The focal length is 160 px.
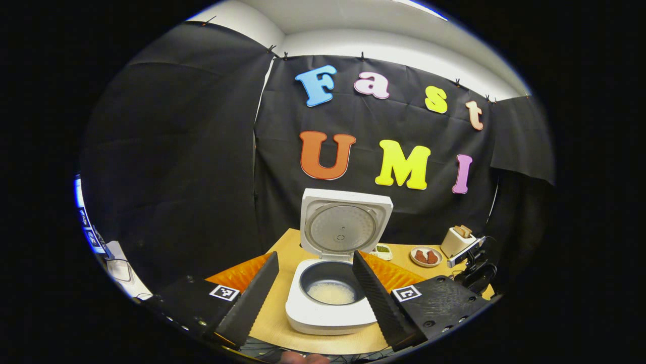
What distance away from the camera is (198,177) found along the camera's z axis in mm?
569

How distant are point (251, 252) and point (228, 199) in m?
0.460

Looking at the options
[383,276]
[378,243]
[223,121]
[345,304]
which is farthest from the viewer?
[378,243]

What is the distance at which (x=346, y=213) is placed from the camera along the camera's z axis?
38.4 centimetres

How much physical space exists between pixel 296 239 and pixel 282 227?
0.261 m

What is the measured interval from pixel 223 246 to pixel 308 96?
1.127 metres

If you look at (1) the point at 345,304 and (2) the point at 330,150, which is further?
(2) the point at 330,150

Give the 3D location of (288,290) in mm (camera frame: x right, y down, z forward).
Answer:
(-107, 387, 409)

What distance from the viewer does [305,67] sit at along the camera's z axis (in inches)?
31.74

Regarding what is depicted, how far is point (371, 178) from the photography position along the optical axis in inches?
35.11

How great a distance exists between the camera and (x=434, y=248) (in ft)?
2.282

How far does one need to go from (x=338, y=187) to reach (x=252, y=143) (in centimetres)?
59.2

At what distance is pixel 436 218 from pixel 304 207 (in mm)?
899

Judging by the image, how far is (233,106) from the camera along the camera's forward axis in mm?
666

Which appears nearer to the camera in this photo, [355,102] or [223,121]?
[223,121]

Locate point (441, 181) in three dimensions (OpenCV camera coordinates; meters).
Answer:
(0.733, -0.022, 0.790)

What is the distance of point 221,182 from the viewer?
2.308ft

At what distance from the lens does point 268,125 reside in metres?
0.885

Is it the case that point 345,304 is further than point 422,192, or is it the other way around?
point 422,192

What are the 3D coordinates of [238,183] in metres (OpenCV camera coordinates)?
(-0.464, -0.010, 0.818)

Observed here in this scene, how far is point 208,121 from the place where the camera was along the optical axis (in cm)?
55.2

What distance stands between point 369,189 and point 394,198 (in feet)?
0.545

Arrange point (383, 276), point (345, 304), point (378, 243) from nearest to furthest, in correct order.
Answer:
point (383, 276) < point (345, 304) < point (378, 243)
